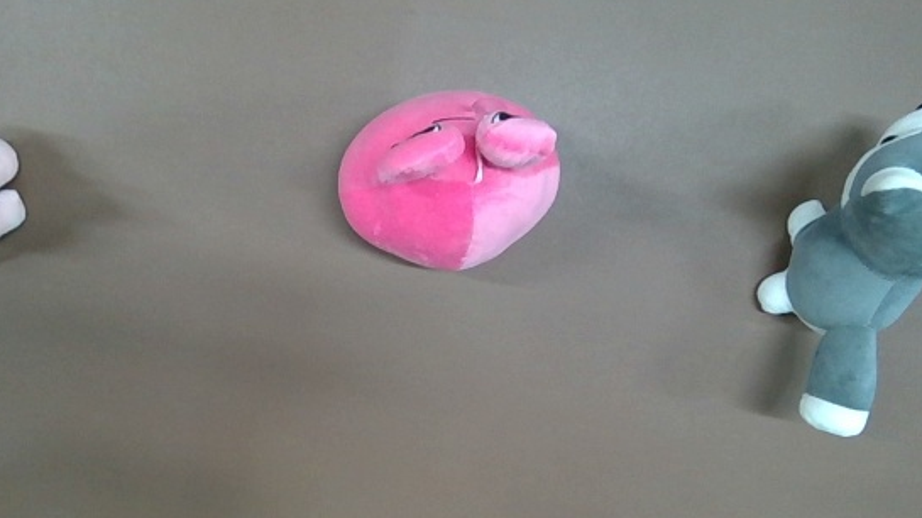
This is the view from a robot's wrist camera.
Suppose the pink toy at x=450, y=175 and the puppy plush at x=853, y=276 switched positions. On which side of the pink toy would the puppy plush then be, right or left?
left
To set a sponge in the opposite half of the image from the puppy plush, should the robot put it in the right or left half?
left
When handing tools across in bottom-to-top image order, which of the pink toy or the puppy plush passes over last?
the pink toy
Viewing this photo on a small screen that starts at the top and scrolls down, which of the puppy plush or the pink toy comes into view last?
the puppy plush
